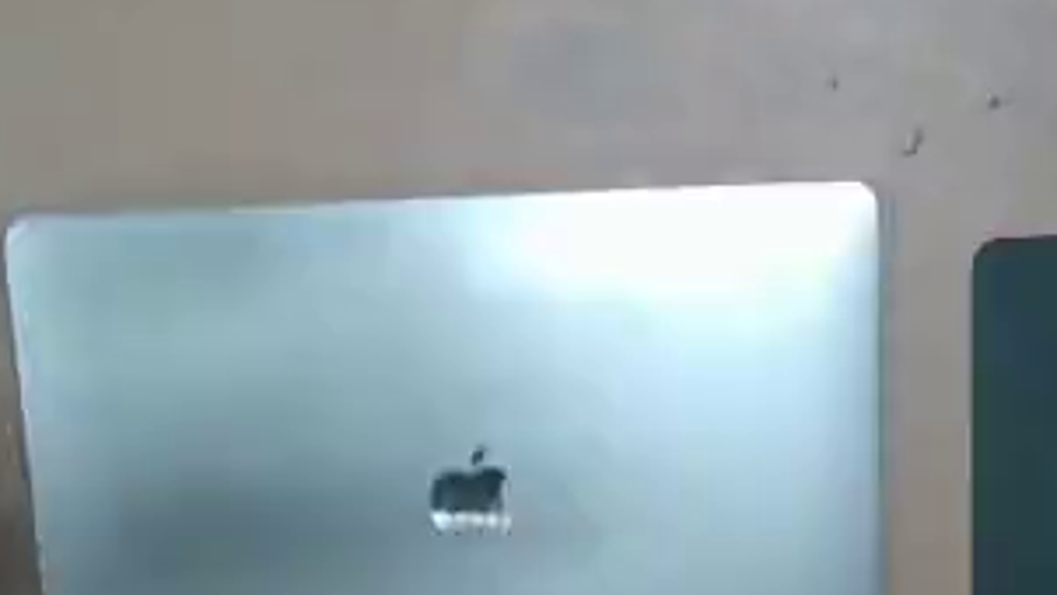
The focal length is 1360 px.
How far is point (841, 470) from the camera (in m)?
0.50
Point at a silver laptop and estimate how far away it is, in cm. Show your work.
Pixel: (432, 481)
Opposite edges: (36, 505), (878, 466)
Apparent size = √((878 − 36)² + (505 − 466)²) = 843 px
True size ≈ 30.5 cm
Depth = focal length × true size / apparent size = 1360 × 30.5 / 843 = 49.2 cm
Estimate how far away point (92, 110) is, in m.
0.46
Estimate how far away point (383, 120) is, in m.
0.47
